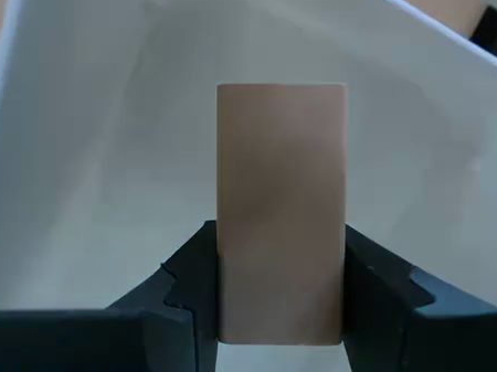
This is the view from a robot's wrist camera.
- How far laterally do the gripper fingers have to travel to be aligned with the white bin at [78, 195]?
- left: 7.4 cm
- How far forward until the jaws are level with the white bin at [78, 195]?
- 3.6 cm
